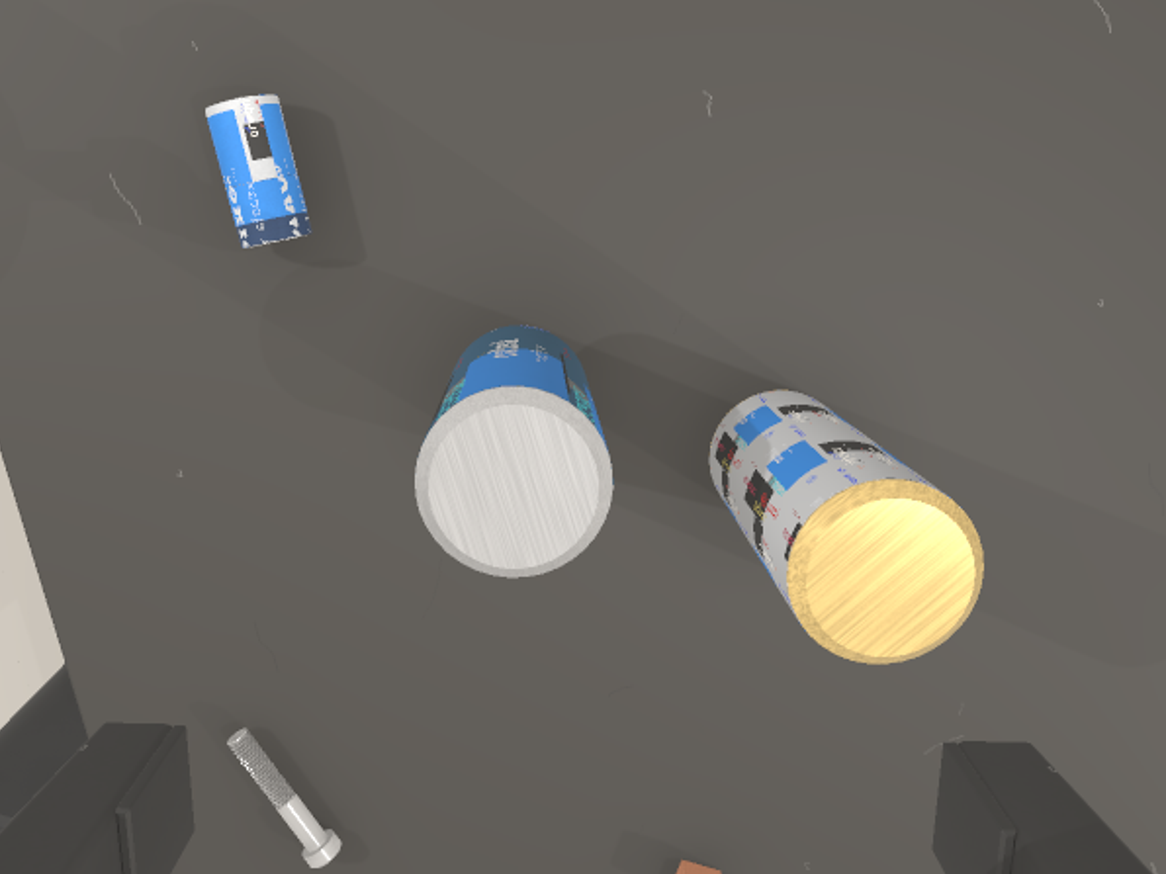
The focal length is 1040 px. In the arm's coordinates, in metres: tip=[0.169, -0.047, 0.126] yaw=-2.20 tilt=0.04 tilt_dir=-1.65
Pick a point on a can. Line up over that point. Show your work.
Can: at (515, 456)
Spot straight below the gripper: (543, 463)
Gap right in the image ≈ -0.008 m
Gap up in the image ≈ 0.002 m
Image right, in the arm's axes = (cos(yaw), sin(yaw)) = (cos(-2.20), sin(-2.20)) = (-0.589, -0.808)
Image up, in the arm's axes = (-sin(yaw), cos(yaw)) = (0.808, -0.589)
Move = gap right × image right + gap up × image up = -0.008 × (-0.589, -0.808) + 0.002 × (0.808, -0.589) = (0.006, 0.005) m
Target = tip + move = (0.169, -0.047) + (0.006, 0.005) = (0.175, -0.042) m
Distance to move = √(0.006² + 0.005²) = 0.008 m
Lined up before the move (within 0.02 m)? 0.008 < 0.02, so yes
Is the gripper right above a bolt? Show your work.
Bolt: at (286, 800)
Spot straight below the gripper: (543, 463)
Gap right in the image ≈ -0.103 m
Gap up in the image ≈ -0.178 m
Image right, in the arm's axes = (cos(yaw), sin(yaw)) = (cos(-2.20), sin(-2.20)) = (-0.589, -0.808)
Image up, in the arm's axes = (-sin(yaw), cos(yaw)) = (0.808, -0.589)
Move = gap right × image right + gap up × image up = -0.103 × (-0.589, -0.808) + (-0.178) × (0.808, -0.589) = (-0.083, 0.188) m
Target = tip + move = (0.169, -0.047) + (-0.083, 0.188) = (0.086, 0.141) m
Distance to move = √((-0.083)² + 0.188²) = 0.206 m
Lined up (within 0.02 m)? 0.206 ≥ 0.02, so no
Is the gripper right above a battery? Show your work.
Battery: at (259, 169)
Spot straight below the gripper: (543, 463)
Gap right in the image ≈ -0.099 m
Gap up in the image ≈ 0.076 m
Image right, in the arm's axes = (cos(yaw), sin(yaw)) = (cos(-2.20), sin(-2.20)) = (-0.589, -0.808)
Image up, in the arm's axes = (-sin(yaw), cos(yaw)) = (0.808, -0.589)
Move = gap right × image right + gap up × image up = -0.099 × (-0.589, -0.808) + 0.076 × (0.808, -0.589) = (0.120, 0.035) m
Target = tip + move = (0.169, -0.047) + (0.120, 0.035) = (0.289, -0.012) m
Distance to move = √(0.120² + 0.035²) = 0.125 m
Lined up (within 0.02 m)? 0.125 ≥ 0.02, so no
